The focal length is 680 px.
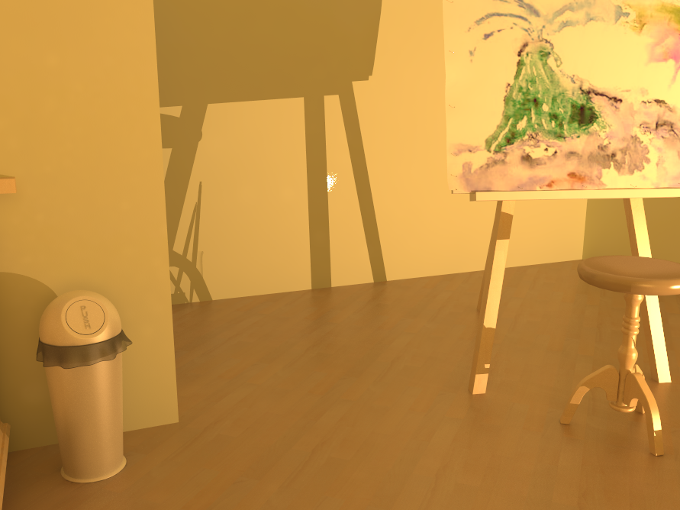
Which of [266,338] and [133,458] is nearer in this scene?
[133,458]

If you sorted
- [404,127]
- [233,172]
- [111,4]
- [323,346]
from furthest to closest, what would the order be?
[404,127]
[233,172]
[323,346]
[111,4]

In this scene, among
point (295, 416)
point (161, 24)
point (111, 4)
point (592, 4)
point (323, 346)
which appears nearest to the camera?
point (111, 4)

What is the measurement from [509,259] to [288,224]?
5.10ft

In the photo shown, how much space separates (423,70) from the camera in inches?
154

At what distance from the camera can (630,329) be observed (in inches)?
83.9

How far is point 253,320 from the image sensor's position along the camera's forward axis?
3348 mm

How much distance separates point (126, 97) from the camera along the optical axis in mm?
2003

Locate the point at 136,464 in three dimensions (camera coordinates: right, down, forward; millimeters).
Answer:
(-605, 623, 2002)

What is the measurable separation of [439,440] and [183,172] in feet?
6.65

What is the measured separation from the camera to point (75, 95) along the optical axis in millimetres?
1951

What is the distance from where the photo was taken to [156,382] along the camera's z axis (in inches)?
87.1

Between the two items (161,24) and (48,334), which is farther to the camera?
(161,24)

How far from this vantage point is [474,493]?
6.07 ft

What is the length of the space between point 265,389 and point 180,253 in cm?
129

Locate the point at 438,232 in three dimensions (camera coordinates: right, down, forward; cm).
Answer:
(61, -14, 417)

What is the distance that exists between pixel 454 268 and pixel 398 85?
46.8 inches

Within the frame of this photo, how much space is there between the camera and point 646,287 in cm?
195

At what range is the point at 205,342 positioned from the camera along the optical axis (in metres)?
3.03

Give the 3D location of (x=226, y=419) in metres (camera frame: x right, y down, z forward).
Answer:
(-0.39, 0.56, 2.29)

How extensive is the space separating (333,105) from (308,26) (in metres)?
0.43

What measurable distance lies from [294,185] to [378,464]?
2.05 m

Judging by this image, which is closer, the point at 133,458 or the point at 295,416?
the point at 133,458
